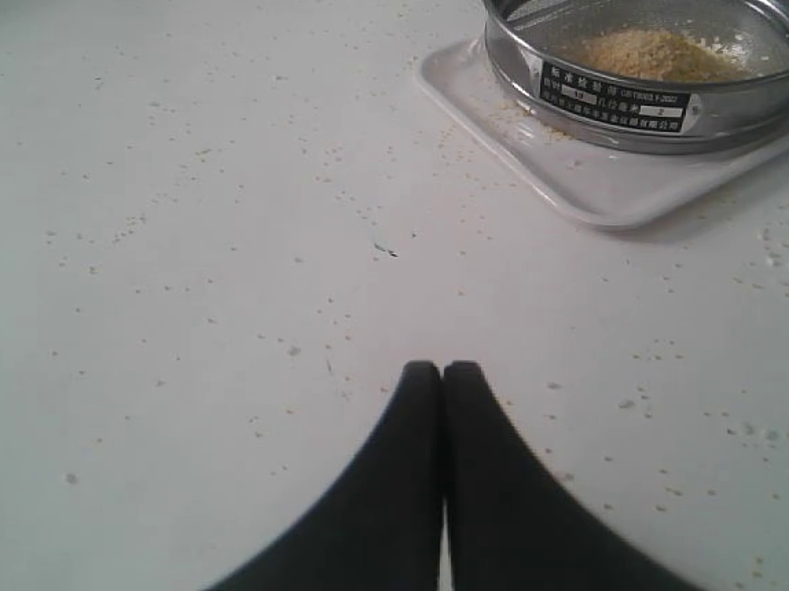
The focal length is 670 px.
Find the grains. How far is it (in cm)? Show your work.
Location: (656, 54)
Opposite edges: (564, 46), (734, 61)
Size in the image = √((734 - 564)² + (61 - 46)²) = 171 px
Physical size ≈ 9.9 cm
Distance = focal length · physical size / size in the image = 670 · 9.9 / 171 = 38.8 cm
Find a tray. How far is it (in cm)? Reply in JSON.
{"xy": [612, 184], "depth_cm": 34.4}
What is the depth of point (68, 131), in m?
0.40
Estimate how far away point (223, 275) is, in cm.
31.0
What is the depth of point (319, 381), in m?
0.27
